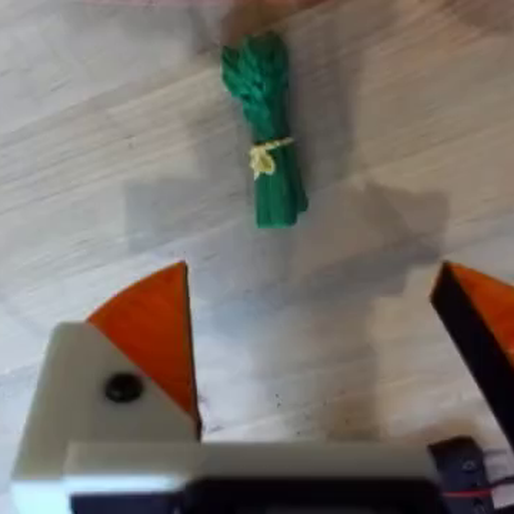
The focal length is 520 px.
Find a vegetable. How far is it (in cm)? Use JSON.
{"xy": [267, 132], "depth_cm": 26.7}
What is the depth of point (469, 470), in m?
0.35
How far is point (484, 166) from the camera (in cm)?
29.1
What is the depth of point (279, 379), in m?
0.34
